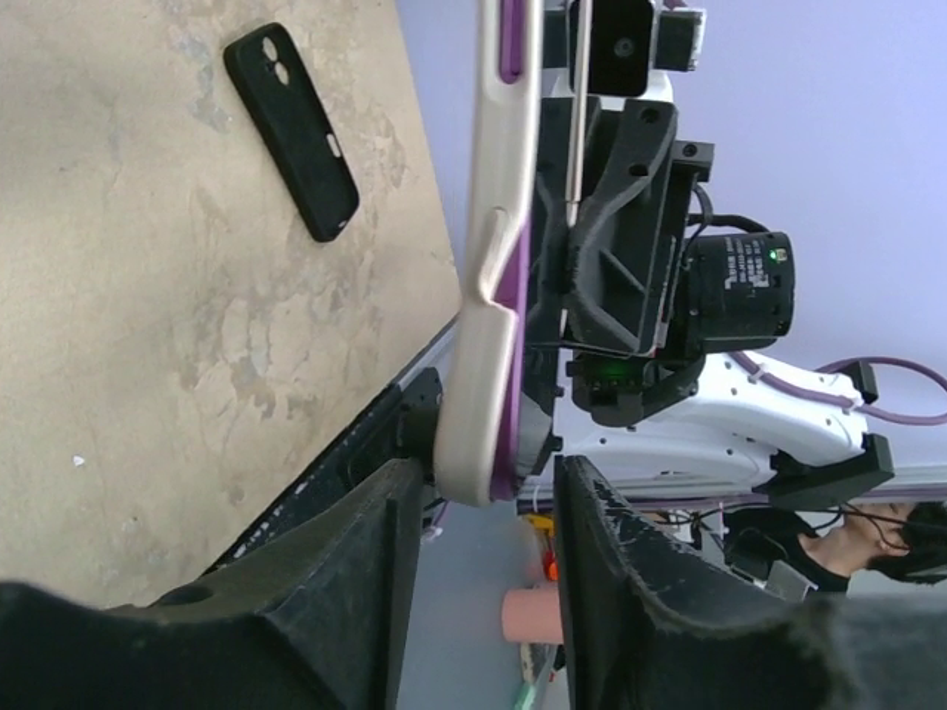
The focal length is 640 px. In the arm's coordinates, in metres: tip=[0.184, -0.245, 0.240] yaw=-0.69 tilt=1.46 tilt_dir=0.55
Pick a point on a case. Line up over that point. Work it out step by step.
Case: pixel (494, 252)
Spot straight below the gripper: left of the image
Gap right in the image: about -0.040 m (as if seen from straight overhead; perspective puts the point's pixel right of the landing spot)
Gap up in the image: about 0.032 m
Image right, in the arm's axes = (cos(yaw), sin(yaw)) = (cos(-0.69), sin(-0.69)) = (0.771, -0.637)
Image up, in the arm's axes = (-sin(yaw), cos(yaw)) = (0.637, 0.771)
Move = gap right * image right + gap up * image up = -0.040 * (0.771, -0.637) + 0.032 * (0.637, 0.771) = (-0.010, 0.050) m
Target = tip + move = (0.184, -0.245) + (-0.010, 0.050) = (0.174, -0.195) m
Distance to move = sqrt((-0.010)^2 + 0.050^2) = 0.051 m
Lined up to begin with (within 0.02 m)? 0.051 >= 0.02, so no
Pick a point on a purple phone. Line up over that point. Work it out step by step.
Purple phone: pixel (518, 296)
Spot straight below the gripper: left of the image
Gap right in the image: about -0.032 m (as if seen from straight overhead; perspective puts the point's pixel right of the landing spot)
Gap up in the image: about 0.025 m
Image right, in the arm's axes = (cos(yaw), sin(yaw)) = (cos(-0.69), sin(-0.69)) = (0.771, -0.637)
Image up, in the arm's axes = (-sin(yaw), cos(yaw)) = (0.637, 0.771)
Move = gap right * image right + gap up * image up = -0.032 * (0.771, -0.637) + 0.025 * (0.637, 0.771) = (-0.009, 0.040) m
Target = tip + move = (0.184, -0.245) + (-0.009, 0.040) = (0.175, -0.205) m
Distance to move = sqrt((-0.009)^2 + 0.040^2) = 0.041 m
Lined up to begin with (within 0.02 m)? 0.041 >= 0.02, so no
